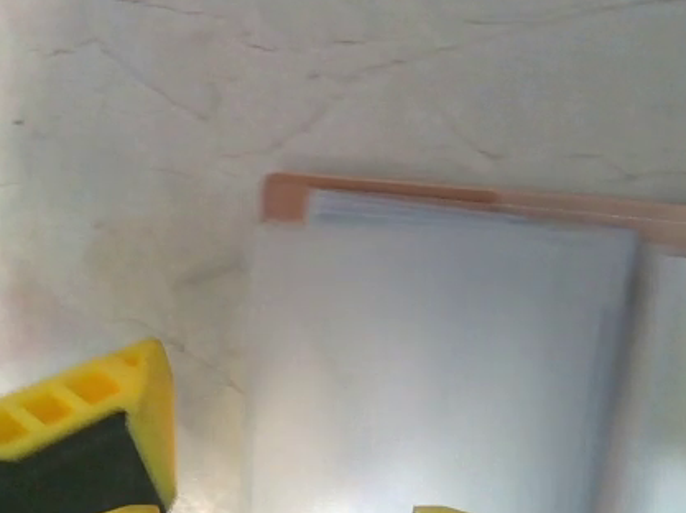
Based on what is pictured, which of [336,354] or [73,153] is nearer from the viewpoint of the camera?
[336,354]

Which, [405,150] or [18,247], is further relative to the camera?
[18,247]

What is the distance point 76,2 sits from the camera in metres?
0.209

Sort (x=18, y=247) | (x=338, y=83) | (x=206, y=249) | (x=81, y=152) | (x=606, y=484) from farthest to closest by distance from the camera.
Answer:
(x=18, y=247)
(x=81, y=152)
(x=206, y=249)
(x=338, y=83)
(x=606, y=484)

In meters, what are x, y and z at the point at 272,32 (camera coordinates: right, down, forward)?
(-0.018, -0.055, 0.161)

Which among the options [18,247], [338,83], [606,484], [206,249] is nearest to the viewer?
[606,484]

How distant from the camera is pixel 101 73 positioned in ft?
0.669

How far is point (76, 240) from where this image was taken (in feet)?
0.724

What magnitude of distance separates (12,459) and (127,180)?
0.107 metres

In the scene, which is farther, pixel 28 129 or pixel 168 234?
pixel 28 129

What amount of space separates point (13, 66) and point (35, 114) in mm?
23

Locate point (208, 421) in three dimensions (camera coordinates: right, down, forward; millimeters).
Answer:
(-40, 49, 187)

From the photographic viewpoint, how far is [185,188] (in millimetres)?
184

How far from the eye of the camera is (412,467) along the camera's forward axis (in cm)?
14.7

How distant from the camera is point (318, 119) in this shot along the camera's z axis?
15.5 centimetres

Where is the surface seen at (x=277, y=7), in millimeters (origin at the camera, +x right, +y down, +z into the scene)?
(-16, -60, 160)

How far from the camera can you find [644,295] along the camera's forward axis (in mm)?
117

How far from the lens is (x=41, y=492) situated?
113 millimetres

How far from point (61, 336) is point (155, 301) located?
61mm

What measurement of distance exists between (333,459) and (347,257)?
0.051m

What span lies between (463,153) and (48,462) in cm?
10.1

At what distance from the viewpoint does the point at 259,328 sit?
0.563 ft

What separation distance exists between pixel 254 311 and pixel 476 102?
3.06 inches
